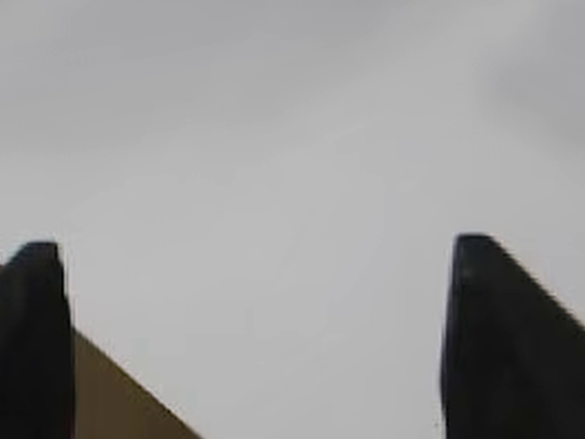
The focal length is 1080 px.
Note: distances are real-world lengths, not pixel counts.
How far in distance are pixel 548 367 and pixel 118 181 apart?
405 millimetres

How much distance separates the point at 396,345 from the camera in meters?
0.47

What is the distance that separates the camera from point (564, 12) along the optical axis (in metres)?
0.52

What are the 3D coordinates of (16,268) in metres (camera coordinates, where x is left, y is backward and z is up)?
(0.027, -0.108, -0.005)

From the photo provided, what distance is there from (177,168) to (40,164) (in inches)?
2.42

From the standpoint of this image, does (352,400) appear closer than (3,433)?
No

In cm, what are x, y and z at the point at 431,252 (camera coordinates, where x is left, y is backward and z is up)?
(-6.0, -47.9, -1.4)

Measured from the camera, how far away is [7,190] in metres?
0.48

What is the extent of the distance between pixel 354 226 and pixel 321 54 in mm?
85

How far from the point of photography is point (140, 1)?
1.671 feet

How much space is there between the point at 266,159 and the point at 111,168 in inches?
2.74

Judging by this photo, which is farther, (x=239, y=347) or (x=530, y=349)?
(x=239, y=347)

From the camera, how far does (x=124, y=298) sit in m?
0.47

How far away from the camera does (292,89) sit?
49.9 centimetres

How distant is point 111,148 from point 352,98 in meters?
0.11

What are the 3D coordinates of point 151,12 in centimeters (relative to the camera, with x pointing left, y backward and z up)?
(6.8, -50.8, 9.9)

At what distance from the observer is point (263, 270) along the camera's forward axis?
475mm

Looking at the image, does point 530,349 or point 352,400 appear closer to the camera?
point 530,349

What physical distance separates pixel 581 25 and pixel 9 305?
1.494 ft

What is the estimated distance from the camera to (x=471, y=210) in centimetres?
48.5

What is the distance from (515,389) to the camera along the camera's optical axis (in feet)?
0.31
